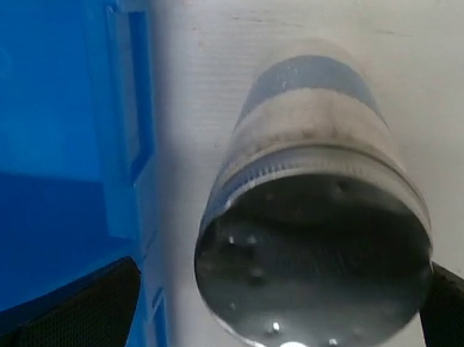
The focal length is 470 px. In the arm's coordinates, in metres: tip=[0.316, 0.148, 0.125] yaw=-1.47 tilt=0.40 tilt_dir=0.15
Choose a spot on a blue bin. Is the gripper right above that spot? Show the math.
Blue bin: pixel (35, 132)
Spot straight below the gripper: (276, 268)
Offset right in the image ≈ -0.133 m
Offset up in the image ≈ 0.008 m
Image right, in the arm's axes = (cos(yaw), sin(yaw)) = (cos(-1.47), sin(-1.47)) = (0.101, -0.995)
Image up, in the arm's axes = (-sin(yaw), cos(yaw)) = (0.995, 0.101)
Move = offset right · image right + offset up · image up = -0.133 · (0.101, -0.995) + 0.008 · (0.995, 0.101) = (-0.005, 0.133) m
Goal = tip + move = (0.316, 0.148) + (-0.005, 0.133) = (0.311, 0.281) m
Distance to move = √((-0.005)² + 0.133²) = 0.133 m
Lined up (within 0.02 m)? 0.133 ≥ 0.02, so no
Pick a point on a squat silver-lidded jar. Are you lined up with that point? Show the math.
Squat silver-lidded jar: pixel (313, 251)
Spot straight below the gripper: (276, 268)
Offset right in the image ≈ 0.011 m
Offset up in the image ≈ 0.029 m
Image right, in the arm's axes = (cos(yaw), sin(yaw)) = (cos(-1.47), sin(-1.47)) = (0.101, -0.995)
Image up, in the arm's axes = (-sin(yaw), cos(yaw)) = (0.995, 0.101)
Move = offset right · image right + offset up · image up = 0.011 · (0.101, -0.995) + 0.029 · (0.995, 0.101) = (0.030, -0.008) m
Goal = tip + move = (0.316, 0.148) + (0.030, -0.008) = (0.346, 0.140) m
Distance to move = √(0.030² + (-0.008)²) = 0.031 m
Lined up (within 0.02 m)? 0.031 ≥ 0.02, so no
